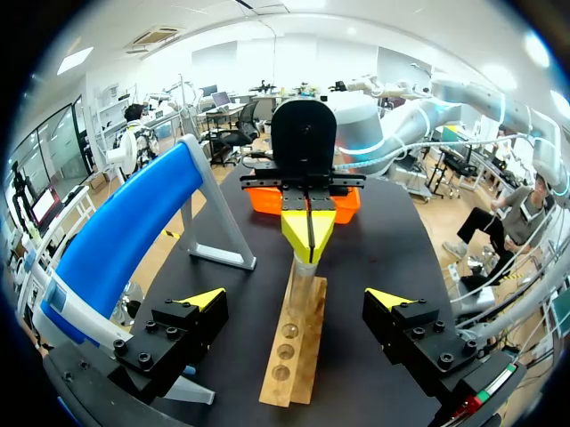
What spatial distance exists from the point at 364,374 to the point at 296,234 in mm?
287

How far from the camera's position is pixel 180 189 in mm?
204

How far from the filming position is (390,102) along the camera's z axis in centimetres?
353.3

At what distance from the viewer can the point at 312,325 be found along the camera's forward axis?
0.287 meters

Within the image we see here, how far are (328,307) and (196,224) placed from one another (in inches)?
15.33

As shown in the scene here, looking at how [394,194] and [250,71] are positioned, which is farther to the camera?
[250,71]

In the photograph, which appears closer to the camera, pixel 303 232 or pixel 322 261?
pixel 303 232

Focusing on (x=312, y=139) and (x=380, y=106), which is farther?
(x=380, y=106)

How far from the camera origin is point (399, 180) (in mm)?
1923

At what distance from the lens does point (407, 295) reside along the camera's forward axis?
13.30 inches

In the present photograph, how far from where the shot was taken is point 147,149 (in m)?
1.475

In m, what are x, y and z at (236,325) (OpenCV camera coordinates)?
(-0.102, 0.182, 0.291)

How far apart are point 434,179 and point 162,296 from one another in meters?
3.451

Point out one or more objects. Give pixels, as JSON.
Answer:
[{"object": "tube", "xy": [301, 277]}]

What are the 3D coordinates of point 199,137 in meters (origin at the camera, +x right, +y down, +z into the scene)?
(-1.406, -1.286, 2.378)

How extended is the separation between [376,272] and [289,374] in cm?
29.3

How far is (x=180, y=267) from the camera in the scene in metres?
0.367

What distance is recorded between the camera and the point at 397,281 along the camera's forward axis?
0.366 metres
